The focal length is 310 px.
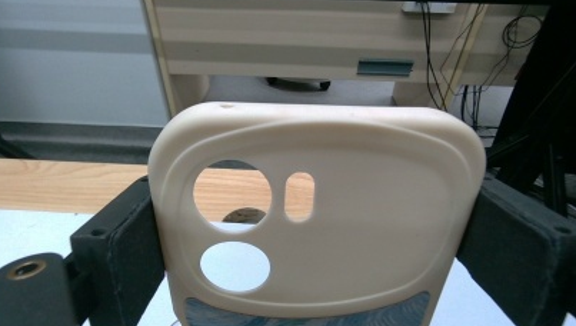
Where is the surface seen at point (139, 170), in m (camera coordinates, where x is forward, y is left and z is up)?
(0.349, 0.169, -0.009)

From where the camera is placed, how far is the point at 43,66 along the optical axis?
4.146 ft

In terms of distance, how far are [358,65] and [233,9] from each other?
1.701 feet

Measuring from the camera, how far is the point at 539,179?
1.099 meters

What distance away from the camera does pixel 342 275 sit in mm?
85

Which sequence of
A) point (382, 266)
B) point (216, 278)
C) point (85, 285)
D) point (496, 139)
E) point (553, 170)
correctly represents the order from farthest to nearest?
point (496, 139)
point (553, 170)
point (216, 278)
point (382, 266)
point (85, 285)

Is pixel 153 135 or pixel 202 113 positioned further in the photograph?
pixel 153 135

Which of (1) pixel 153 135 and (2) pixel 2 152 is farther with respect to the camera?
(1) pixel 153 135

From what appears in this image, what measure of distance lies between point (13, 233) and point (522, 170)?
1.286 meters

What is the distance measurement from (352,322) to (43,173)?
391 millimetres

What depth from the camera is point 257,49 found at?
1223mm

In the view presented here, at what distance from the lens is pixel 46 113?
4.605 feet

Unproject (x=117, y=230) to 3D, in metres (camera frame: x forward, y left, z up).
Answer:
(0.064, 0.036, -0.014)

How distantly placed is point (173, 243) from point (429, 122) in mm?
69

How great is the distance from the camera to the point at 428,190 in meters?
0.077

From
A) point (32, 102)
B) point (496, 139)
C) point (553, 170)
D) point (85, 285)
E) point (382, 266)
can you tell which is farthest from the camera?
point (32, 102)

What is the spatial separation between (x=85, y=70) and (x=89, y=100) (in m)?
0.142

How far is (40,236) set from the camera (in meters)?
0.250

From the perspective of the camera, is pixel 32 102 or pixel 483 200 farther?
pixel 32 102

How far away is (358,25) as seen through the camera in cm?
114.1

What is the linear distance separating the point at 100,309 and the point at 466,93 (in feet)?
5.171

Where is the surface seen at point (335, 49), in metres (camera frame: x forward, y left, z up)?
(1.206, -0.182, 0.440)

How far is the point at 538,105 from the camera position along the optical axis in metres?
0.950
